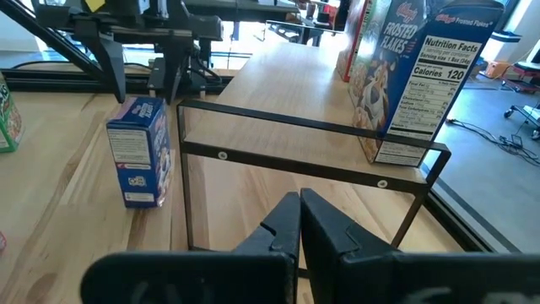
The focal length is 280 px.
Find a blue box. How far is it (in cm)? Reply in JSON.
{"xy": [137, 131], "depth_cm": 27.8}
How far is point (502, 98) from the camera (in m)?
3.547
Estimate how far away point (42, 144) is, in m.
0.418
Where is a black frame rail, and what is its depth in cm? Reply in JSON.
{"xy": [197, 149], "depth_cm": 22.1}
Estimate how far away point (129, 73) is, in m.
0.634
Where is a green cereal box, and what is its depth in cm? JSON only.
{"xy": [12, 130], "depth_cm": 40.0}
